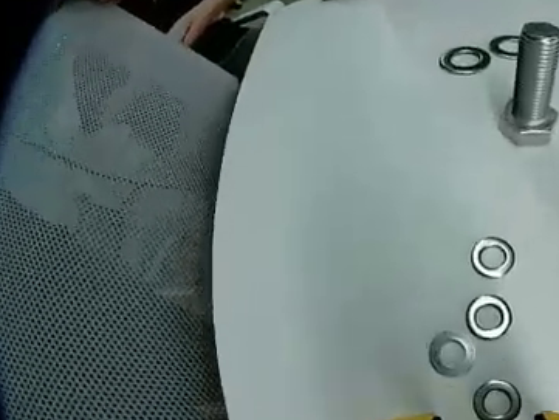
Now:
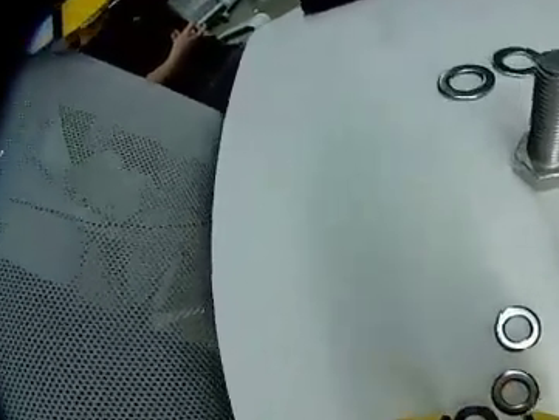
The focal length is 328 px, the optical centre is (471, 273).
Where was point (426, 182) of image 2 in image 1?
[421, 136]
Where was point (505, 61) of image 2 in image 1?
[500, 45]
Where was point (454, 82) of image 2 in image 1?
[454, 60]
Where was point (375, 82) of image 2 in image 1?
[383, 57]
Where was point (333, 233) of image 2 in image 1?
[334, 175]
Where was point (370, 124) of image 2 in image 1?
[376, 90]
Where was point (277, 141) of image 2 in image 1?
[290, 102]
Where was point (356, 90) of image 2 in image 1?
[366, 63]
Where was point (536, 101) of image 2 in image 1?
[519, 65]
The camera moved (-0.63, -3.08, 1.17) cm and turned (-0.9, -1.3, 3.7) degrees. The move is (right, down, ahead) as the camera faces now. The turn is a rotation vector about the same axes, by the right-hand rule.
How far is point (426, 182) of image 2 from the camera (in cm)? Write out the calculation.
In image 1: (421, 136)
Lens distortion: too large to triangulate
Depth by eye ≈ 15.4 cm
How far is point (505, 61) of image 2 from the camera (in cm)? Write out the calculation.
In image 1: (500, 45)
Lens distortion: too large to triangulate
Depth by eye ≈ 18.2 cm
